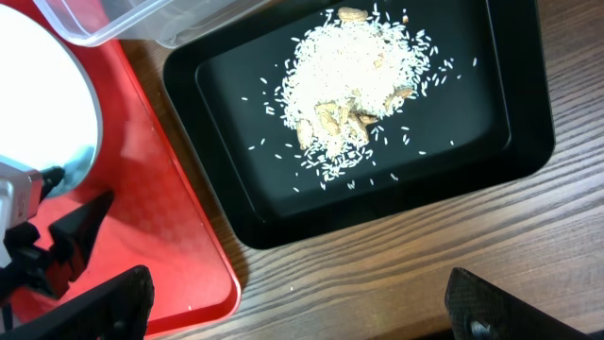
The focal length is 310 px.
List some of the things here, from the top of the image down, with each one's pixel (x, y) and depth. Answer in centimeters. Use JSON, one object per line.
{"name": "white rice pile", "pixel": [365, 62], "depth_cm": 25.2}
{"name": "white plate", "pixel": [50, 116], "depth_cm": 29.2}
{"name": "black rectangular tray", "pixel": [491, 126], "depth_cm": 26.5}
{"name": "red plastic tray", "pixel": [156, 220], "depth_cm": 33.0}

